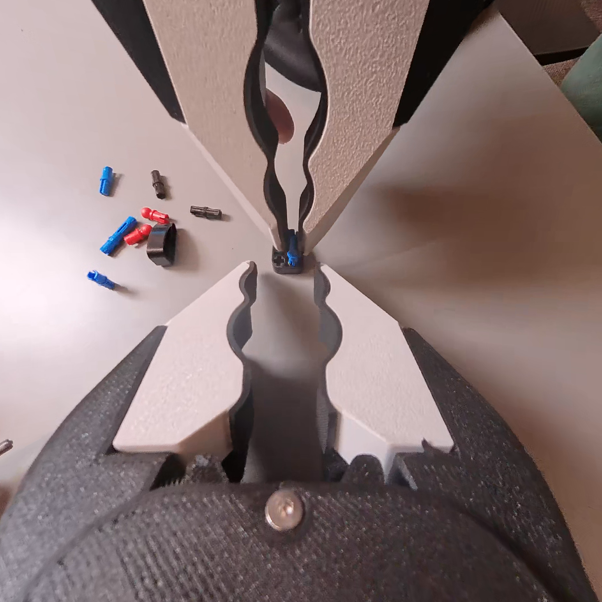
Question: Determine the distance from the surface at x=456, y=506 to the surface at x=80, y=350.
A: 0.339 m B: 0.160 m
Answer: B

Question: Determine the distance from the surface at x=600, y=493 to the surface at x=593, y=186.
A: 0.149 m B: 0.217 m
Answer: A

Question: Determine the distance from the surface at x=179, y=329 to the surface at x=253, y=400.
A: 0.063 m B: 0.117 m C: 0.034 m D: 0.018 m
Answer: A

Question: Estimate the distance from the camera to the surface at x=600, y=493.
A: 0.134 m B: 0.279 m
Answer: A

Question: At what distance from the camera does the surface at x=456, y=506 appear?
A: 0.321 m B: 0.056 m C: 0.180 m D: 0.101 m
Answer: B

